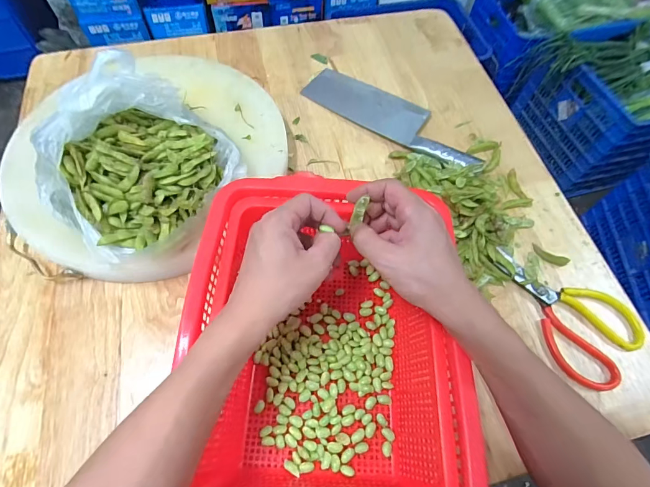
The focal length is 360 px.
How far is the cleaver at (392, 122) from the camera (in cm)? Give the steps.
Edges: (308, 83), (481, 160)
Physical size ≈ 30.6 cm
Size in the image = √((481 − 308)² + (160 − 83)²) = 189 px
Depth = focal length × physical size / size in the image = 360 × 30.6 / 189 = 58.3 cm
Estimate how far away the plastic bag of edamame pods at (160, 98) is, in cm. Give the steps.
Edges: (98, 52), (229, 181)
Physical size ≈ 21.4 cm
Size in the image = √((229 − 98)² + (181 − 52)²) = 184 px
Depth = focal length × physical size / size in the image = 360 × 21.4 / 184 = 41.9 cm
